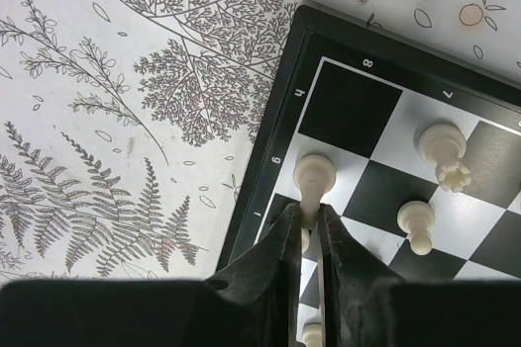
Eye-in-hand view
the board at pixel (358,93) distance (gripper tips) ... 5.0 centimeters
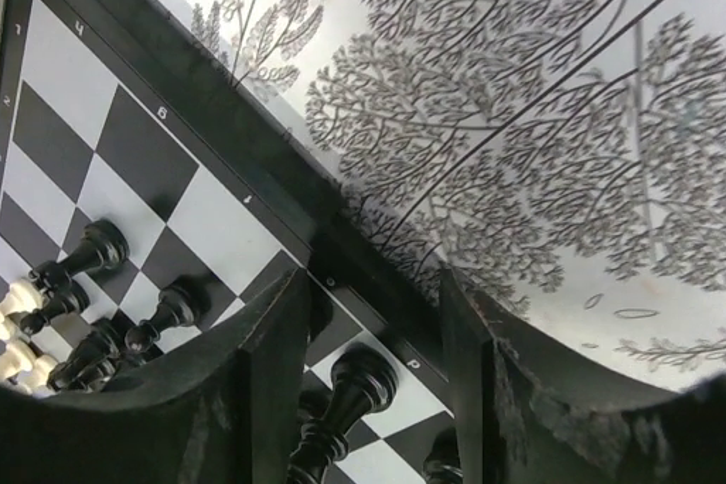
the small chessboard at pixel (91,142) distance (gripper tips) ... 9.7 centimeters
